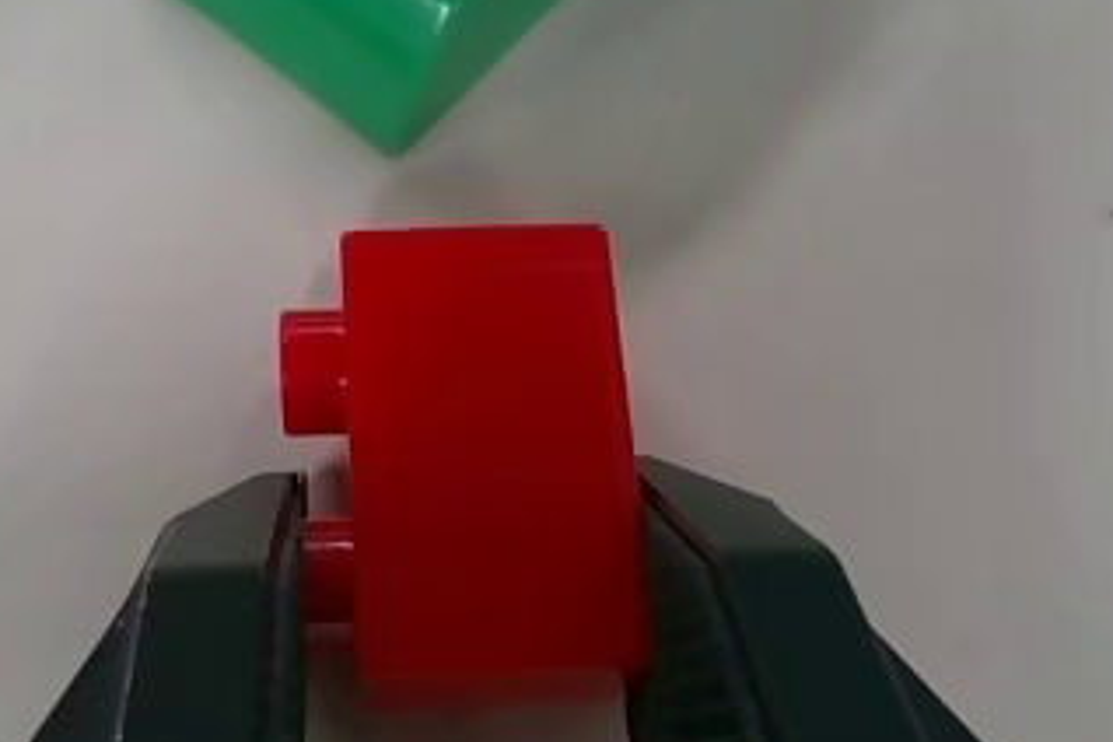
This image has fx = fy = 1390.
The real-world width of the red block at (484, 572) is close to 18 mm.
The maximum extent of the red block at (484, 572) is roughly 31 mm.
